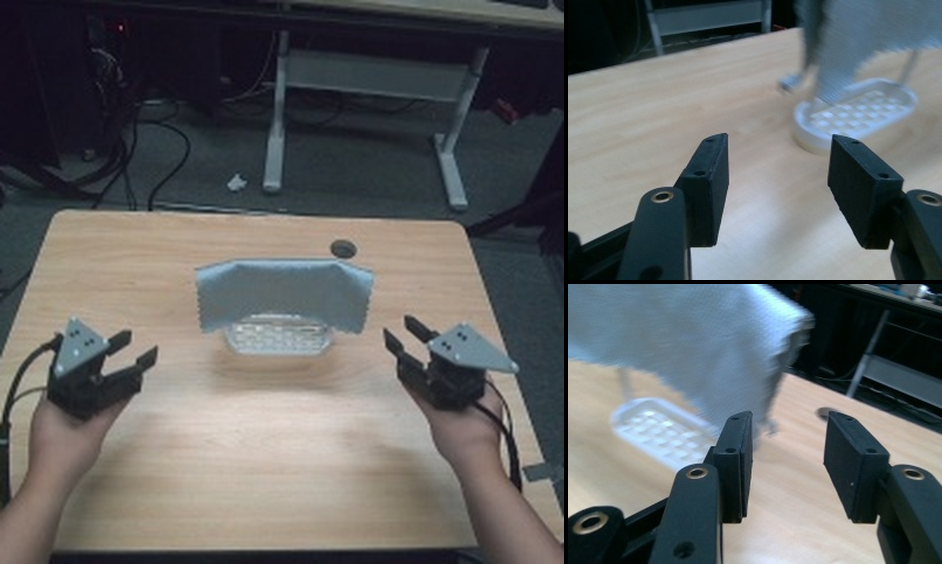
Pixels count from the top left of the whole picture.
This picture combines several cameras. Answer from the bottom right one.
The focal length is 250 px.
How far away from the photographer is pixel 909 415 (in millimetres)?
1720

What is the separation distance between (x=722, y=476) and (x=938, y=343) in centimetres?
194.0

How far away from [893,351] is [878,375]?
31.9 centimetres

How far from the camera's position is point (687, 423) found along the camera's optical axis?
0.31 metres

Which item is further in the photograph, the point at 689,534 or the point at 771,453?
the point at 771,453

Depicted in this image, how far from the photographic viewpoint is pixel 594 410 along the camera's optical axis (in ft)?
1.09

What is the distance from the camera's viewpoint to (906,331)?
1.57m

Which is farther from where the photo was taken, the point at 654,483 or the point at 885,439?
the point at 885,439

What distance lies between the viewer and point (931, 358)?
5.199ft

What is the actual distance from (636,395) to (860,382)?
72.26 inches

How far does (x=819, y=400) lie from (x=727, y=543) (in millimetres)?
296

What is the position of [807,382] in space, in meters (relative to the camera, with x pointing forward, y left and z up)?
(0.485, -0.103, 0.080)

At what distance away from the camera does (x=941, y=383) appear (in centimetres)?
132.5

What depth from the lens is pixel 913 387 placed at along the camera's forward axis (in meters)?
1.41

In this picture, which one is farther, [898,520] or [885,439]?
[885,439]

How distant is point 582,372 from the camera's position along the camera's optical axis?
402 millimetres

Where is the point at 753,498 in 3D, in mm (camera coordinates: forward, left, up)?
(258, 1, -75)
